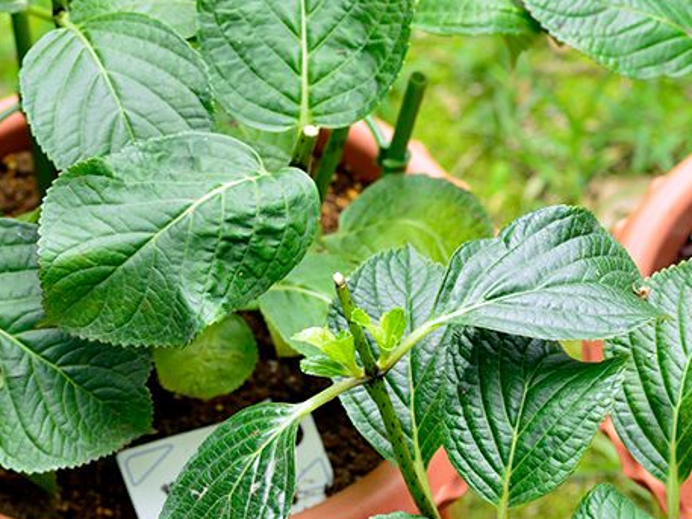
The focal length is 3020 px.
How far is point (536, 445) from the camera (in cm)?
108.4
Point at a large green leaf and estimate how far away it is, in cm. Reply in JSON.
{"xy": [170, 238], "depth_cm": 109.8}
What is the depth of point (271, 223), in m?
1.107
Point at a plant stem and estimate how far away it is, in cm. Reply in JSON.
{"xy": [386, 406], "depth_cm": 108.6}
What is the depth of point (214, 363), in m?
1.240
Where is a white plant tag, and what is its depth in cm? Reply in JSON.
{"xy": [177, 451], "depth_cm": 127.5}
